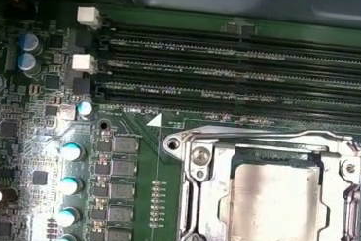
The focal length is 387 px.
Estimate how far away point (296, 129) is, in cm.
18.1
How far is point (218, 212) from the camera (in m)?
0.174
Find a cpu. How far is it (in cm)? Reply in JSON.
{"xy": [275, 216], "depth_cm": 17.4}
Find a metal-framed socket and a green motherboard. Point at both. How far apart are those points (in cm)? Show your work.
Metal-framed socket: pixel (193, 181), depth ≈ 17.5 cm
Green motherboard: pixel (38, 61), depth ≈ 17.5 cm
Offset in the image plane ≈ 8.9 cm
Depth offset = 17.5 - 17.5 = 0.0 cm
Distance = sqrt(offset in the image plane^2 + depth offset^2) = sqrt(8.9^2 + 0.0^2) = 8.9 cm
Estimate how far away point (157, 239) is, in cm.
17.8
